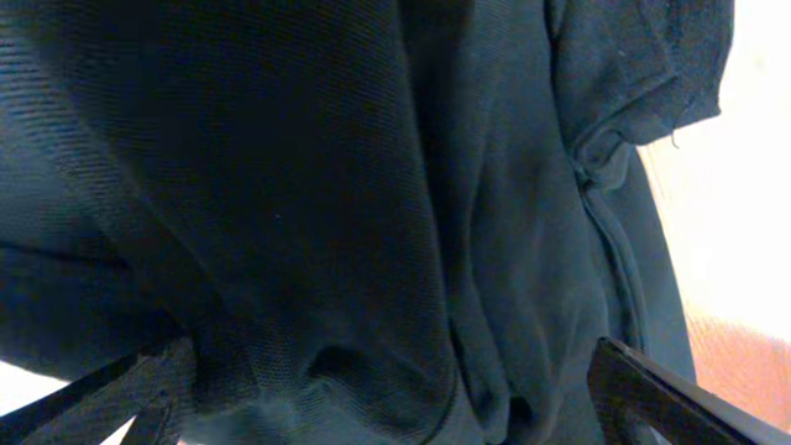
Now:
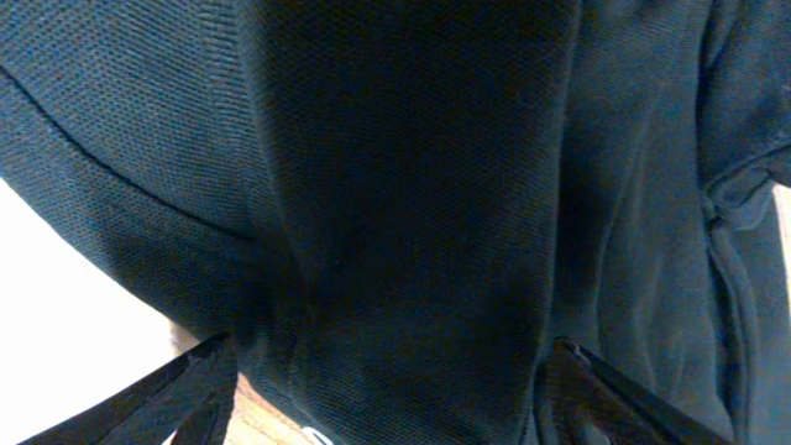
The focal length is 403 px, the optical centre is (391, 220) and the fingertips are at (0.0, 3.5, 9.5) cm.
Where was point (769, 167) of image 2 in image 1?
[616, 128]
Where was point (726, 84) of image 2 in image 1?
[571, 52]
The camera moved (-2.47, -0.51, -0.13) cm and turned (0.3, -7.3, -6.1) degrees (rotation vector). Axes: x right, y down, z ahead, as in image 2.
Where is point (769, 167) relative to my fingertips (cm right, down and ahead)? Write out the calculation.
In image 1: (616, 128)
Lens distortion: small
Corrected for the turn = (616, 128) rotated by (-0.3, 7.3, 6.1) degrees = (698, 152)
Parallax in x = 698 - 769 = -71 px
Pixels from centre = 698 - 391 = 307 px
Depth = (focal length * move right - pixels from centre * move ahead) / parallax = (403 * (-2.47) - 307 * (-0.13)) / (-71) = (-995.41 - (-39.91)) / (-71) = -955.5 / (-71) = 13.5 cm
Right of the camera = (x - centre x) * depth / focal length = (769 - 391) * 13.5 / 403 = 12.7 cm
Down from the camera = (y - centre y) * depth / focal length = (167 - 220) * 13.5 / 403 = -1.8 cm
Offset = (right, down, depth) - fingertips = (12.7, -1.8, 13.5) - (0.0, 3.5, 9.5) = (12.7, -5.3, 4.0) cm
Between the fingers? no
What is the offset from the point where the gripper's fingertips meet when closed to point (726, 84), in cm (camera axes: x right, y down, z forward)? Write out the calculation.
In image 1: (571, 52)
Lens distortion: small
Corrected for the turn = (571, 52) rotated by (-0.3, 7.3, 6.1) degrees = (655, 67)
Parallax in x = 655 - 726 = -71 px
Pixels from centre = 655 - 391 = 264 px
Depth = (focal length * move right - pixels from centre * move ahead) / parallax = (403 * (-2.47) - 264 * (-0.13)) / (-71) = (-995.41 - (-34.32)) / (-71) = -961.09 / (-71) = 13.5 cm
Right of the camera: about 11.4 cm
Down from the camera: about -4.6 cm
Offset = (right, down, depth) - fingertips = (11.4, -4.6, 13.5) - (0.0, 3.5, 9.5) = (11.4, -8.1, 4.0) cm
Between the fingers? no
